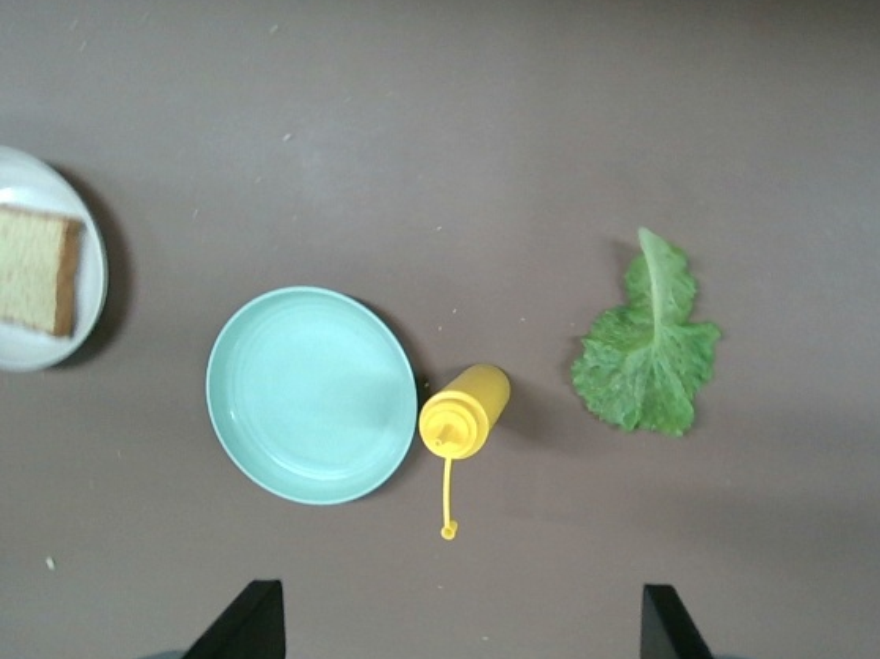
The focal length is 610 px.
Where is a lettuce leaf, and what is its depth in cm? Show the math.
Location: (639, 372)
Opposite edges: (614, 424), (691, 278)
Apparent span = sqrt((691 - 614)**2 + (424 - 278)**2) = 165 px
True span ~ 13.8 cm
Depth = focal length * true span / apparent span = 610 * 13.8 / 165 = 51.0 cm
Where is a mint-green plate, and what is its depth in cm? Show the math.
Location: (309, 377)
Opposite edges: (312, 287), (312, 503)
Apparent span = 503 - 287 = 216 px
True span ~ 19.8 cm
Depth = focal length * true span / apparent span = 610 * 19.8 / 216 = 55.9 cm
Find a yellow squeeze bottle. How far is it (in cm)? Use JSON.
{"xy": [461, 413], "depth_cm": 39.6}
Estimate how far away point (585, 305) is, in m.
0.524
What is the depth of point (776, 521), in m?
0.535
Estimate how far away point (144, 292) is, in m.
0.575
